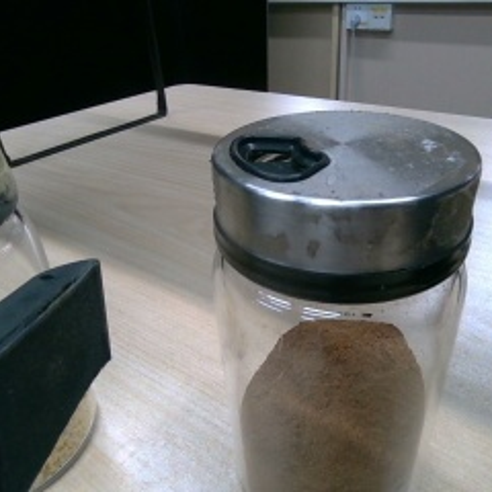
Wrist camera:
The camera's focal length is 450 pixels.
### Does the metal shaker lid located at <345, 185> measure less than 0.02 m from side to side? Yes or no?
No.

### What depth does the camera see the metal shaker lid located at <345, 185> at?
About 0.077 m.

